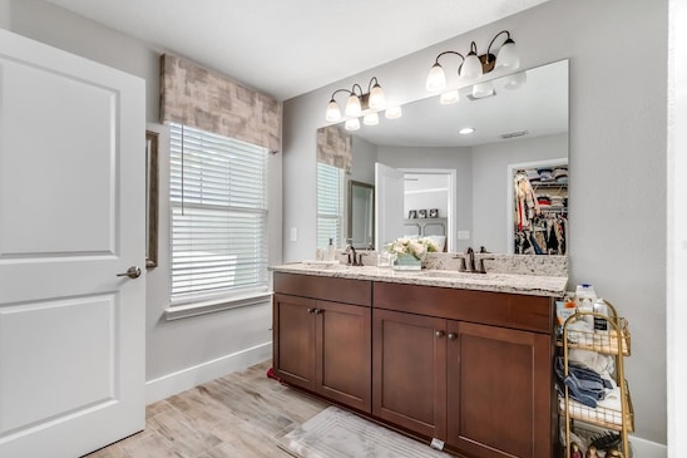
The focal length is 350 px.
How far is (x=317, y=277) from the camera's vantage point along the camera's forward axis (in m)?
2.28

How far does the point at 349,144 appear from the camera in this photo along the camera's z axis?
9.44 feet

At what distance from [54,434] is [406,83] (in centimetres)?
295

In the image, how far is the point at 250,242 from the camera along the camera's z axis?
10.1 ft

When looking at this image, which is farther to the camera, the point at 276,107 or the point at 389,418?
the point at 276,107

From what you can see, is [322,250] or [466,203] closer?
[466,203]

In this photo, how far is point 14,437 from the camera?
1501 millimetres

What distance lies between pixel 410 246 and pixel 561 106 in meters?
1.13

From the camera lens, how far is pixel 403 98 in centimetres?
259

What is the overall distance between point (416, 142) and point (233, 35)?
142cm

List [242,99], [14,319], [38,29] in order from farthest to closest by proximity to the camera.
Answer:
[242,99], [38,29], [14,319]

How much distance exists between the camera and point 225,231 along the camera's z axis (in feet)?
9.32

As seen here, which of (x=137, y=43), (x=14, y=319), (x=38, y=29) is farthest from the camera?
(x=137, y=43)

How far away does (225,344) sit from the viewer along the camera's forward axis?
2784 mm

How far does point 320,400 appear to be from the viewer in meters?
2.33

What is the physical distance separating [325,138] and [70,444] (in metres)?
2.61

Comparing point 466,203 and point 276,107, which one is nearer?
point 466,203

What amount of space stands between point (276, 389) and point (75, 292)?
1463 mm

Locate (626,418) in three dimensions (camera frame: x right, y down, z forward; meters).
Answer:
(1.15, 0.78, 1.45)

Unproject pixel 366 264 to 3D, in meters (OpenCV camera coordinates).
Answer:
(0.18, 0.29, 2.81)

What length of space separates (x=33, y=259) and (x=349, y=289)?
1.63m

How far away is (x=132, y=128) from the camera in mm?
1973

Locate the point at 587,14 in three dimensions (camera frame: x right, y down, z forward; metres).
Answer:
(1.27, -1.12, 1.95)
